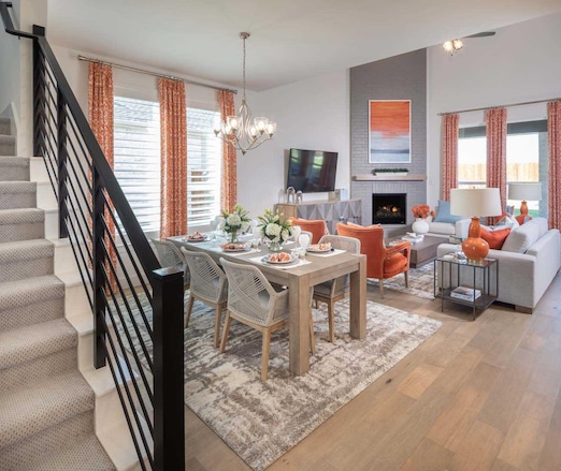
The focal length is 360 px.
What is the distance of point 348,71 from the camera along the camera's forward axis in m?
8.14

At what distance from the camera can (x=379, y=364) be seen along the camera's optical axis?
9.10 ft

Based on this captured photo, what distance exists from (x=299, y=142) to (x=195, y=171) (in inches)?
98.5

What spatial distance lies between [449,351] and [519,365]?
1.63 feet

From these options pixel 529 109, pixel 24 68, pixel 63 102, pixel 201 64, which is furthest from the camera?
pixel 529 109

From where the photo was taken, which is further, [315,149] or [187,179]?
[315,149]

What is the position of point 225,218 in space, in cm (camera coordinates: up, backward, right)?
(18, -375, -57)

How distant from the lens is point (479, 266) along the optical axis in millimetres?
3663

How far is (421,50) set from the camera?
8.33 m

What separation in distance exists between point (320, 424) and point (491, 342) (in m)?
1.94

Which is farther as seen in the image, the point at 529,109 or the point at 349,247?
the point at 529,109

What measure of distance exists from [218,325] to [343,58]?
3639mm

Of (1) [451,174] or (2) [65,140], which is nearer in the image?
(2) [65,140]

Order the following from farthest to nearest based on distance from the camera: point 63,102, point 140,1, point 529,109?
1. point 529,109
2. point 140,1
3. point 63,102

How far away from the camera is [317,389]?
244 centimetres

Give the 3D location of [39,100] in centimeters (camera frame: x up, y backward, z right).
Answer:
(101, -275, -180)

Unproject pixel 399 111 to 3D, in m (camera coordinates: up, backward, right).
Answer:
(2.89, -8.36, 2.77)

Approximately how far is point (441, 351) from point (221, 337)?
187cm

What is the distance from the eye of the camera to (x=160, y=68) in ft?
16.9

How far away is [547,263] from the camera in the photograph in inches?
171

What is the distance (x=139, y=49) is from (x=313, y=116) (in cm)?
393

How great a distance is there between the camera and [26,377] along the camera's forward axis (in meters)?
1.48

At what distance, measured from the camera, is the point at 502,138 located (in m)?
7.36
